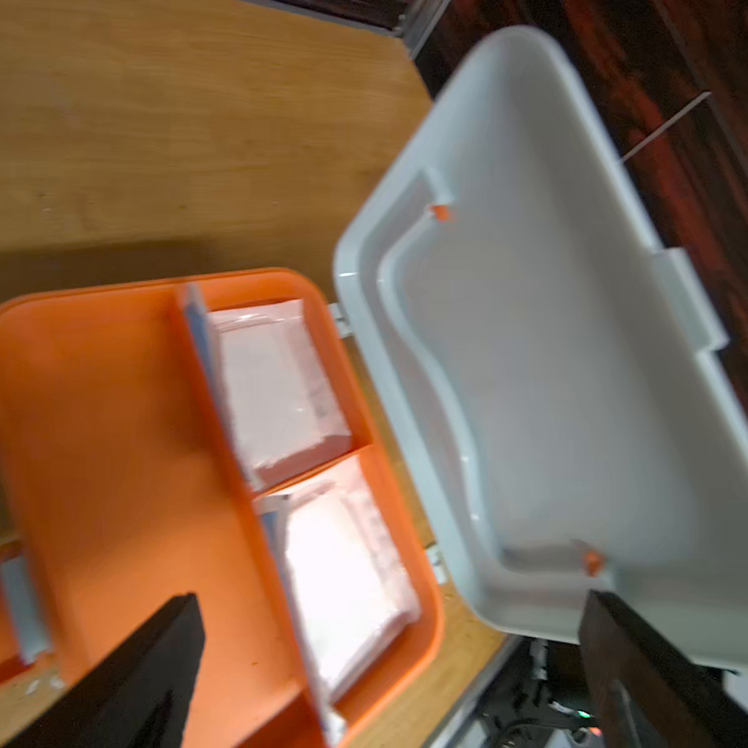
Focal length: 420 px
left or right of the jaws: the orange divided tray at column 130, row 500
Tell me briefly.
Should be left.
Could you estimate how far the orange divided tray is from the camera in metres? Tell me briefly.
Roughly 0.187 m.
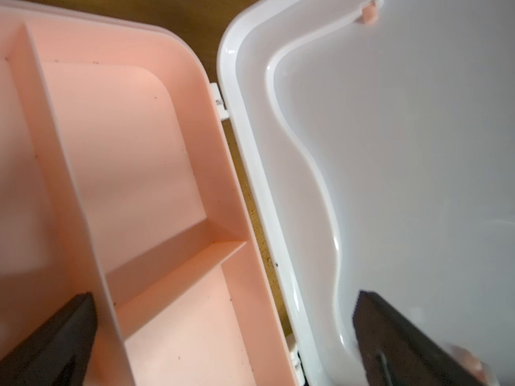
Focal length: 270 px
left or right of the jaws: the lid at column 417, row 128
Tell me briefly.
Should be right.
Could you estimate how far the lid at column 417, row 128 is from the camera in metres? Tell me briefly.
Roughly 0.139 m.
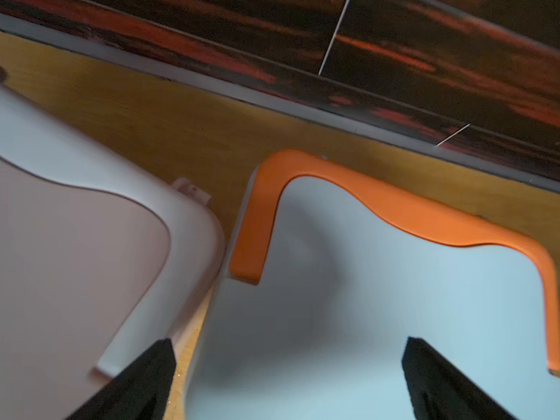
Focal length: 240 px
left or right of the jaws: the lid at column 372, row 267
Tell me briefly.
Should be right.
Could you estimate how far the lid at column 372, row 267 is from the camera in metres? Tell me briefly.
Roughly 0.130 m.
